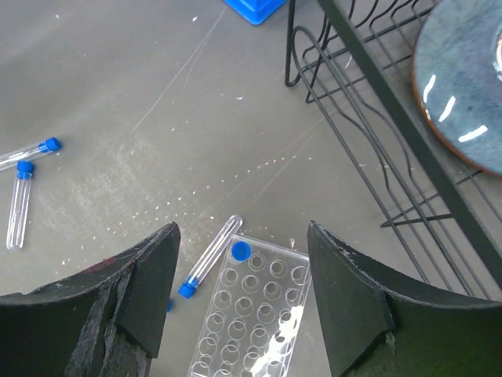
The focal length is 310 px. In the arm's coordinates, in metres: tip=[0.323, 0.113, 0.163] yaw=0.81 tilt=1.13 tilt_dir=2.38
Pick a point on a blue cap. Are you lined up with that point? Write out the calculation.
Blue cap: pixel (240, 250)
Spot straight below the gripper: (243, 243)
Gap right in the picture ≈ -0.002 m
Gap up in the picture ≈ -0.003 m
Picture right, in the arm's axes = (cos(yaw), sin(yaw)) = (cos(0.81), sin(0.81)) = (0.689, 0.724)
Picture up, in the arm's axes = (-sin(yaw), cos(yaw)) = (-0.724, 0.689)
Move = gap right · picture right + gap up · picture up = -0.002 · (0.689, 0.724) + (-0.003) · (-0.724, 0.689) = (0.001, -0.004) m
Target = tip + move = (0.323, 0.113) + (0.001, -0.004) = (0.324, 0.109) m
Length of the move = √(0.001² + (-0.004)²) = 0.004 m
Lined up (within 0.02 m)? 0.004 < 0.02, so yes
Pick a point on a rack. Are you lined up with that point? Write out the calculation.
Rack: pixel (259, 317)
Spot straight below the gripper: (243, 243)
Gap right in the picture ≈ 0.014 m
Gap up in the picture ≈ -0.057 m
Picture right, in the arm's axes = (cos(yaw), sin(yaw)) = (cos(0.81), sin(0.81)) = (0.689, 0.724)
Picture up, in the arm's axes = (-sin(yaw), cos(yaw)) = (-0.724, 0.689)
Move = gap right · picture right + gap up · picture up = 0.014 · (0.689, 0.724) + (-0.057) · (-0.724, 0.689) = (0.051, -0.029) m
Target = tip + move = (0.323, 0.113) + (0.051, -0.029) = (0.374, 0.084) m
Length of the move = √(0.051² + (-0.029)²) = 0.059 m
Lined up (within 0.02 m)? 0.059 ≥ 0.02, so no
